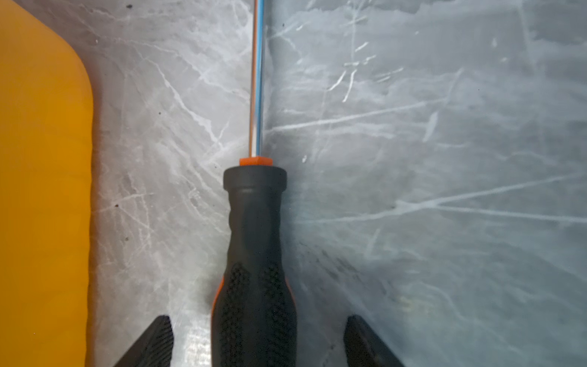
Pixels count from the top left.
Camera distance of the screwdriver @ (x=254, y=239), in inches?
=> 3 inches
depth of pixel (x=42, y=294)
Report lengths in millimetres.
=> 85 millimetres
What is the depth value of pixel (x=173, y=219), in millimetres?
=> 112 millimetres
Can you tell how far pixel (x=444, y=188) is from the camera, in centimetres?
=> 10 centimetres
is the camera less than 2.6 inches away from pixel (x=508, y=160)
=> No
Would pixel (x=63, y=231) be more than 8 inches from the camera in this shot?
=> No
